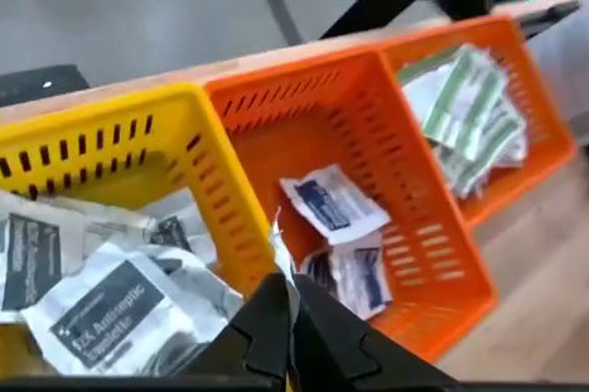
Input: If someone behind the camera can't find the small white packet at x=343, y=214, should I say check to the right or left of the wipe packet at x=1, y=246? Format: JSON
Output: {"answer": "right"}
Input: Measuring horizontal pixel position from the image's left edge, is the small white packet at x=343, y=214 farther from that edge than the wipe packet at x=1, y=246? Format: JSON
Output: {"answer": "yes"}
